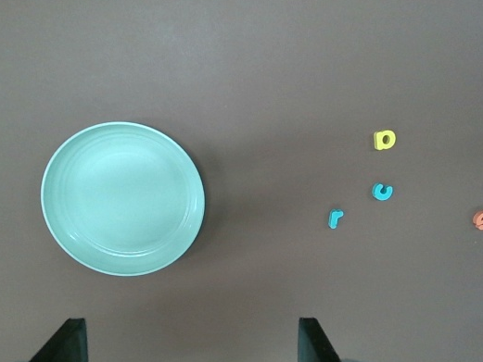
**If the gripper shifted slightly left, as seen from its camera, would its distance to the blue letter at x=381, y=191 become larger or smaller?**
Larger.

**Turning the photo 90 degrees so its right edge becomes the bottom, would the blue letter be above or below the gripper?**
Below.

